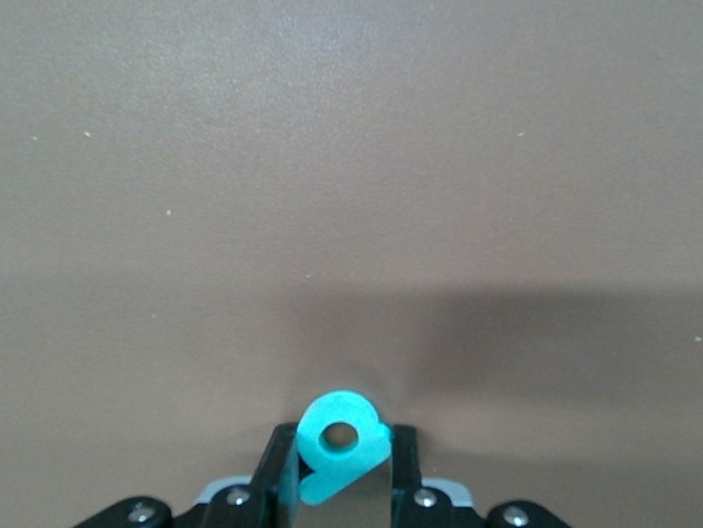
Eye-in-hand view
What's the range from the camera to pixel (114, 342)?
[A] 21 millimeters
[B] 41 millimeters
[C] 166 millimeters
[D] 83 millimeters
[C]

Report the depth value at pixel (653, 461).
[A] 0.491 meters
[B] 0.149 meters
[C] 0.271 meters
[B]

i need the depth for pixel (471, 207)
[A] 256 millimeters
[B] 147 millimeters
[B]

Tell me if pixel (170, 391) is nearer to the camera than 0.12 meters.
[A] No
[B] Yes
[A]

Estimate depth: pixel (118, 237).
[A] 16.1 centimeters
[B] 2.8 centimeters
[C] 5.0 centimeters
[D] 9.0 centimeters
[A]

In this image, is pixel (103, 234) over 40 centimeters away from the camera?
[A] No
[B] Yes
[A]

